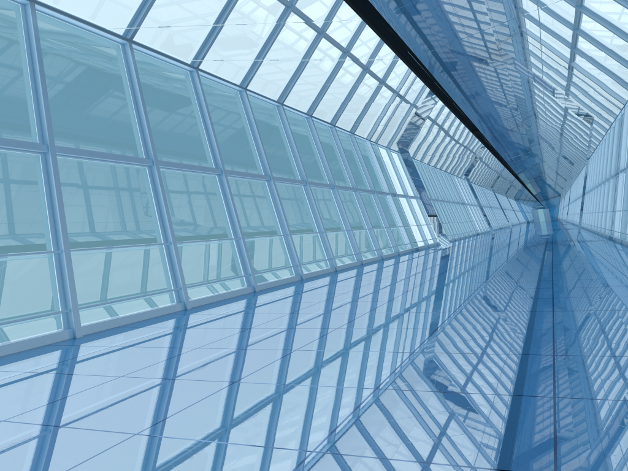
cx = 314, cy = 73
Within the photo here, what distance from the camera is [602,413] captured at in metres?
2.55

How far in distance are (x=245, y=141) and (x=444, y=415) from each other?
38.0m

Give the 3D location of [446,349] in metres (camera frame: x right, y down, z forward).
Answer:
(1.04, 2.15, 4.06)

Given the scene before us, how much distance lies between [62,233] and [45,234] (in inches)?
1892

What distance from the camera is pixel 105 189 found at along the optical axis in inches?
1827

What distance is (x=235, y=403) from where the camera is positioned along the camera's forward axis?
3.09 m

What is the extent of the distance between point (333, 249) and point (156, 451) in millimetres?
30794

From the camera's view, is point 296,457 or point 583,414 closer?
point 296,457

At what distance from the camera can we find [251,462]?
2269 millimetres

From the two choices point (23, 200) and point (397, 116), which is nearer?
point (397, 116)

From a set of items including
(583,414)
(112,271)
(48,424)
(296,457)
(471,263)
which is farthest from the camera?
(112,271)

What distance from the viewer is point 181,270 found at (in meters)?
7.81

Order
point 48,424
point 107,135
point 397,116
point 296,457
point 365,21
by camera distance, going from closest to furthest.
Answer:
1. point 296,457
2. point 48,424
3. point 365,21
4. point 397,116
5. point 107,135

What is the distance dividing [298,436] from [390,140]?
18356 millimetres

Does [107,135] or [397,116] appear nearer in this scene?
[397,116]

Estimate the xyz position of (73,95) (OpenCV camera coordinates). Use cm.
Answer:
(-2342, 217, 5065)

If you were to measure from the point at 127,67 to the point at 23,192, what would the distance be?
1884 inches

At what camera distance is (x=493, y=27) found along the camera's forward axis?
8.09 metres

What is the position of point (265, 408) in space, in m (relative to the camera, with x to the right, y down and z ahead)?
(-0.28, 1.91, 2.97)

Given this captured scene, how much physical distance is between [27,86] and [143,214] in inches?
769

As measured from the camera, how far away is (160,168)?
8718 mm

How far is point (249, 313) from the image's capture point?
676cm

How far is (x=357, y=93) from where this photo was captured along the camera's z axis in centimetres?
1184
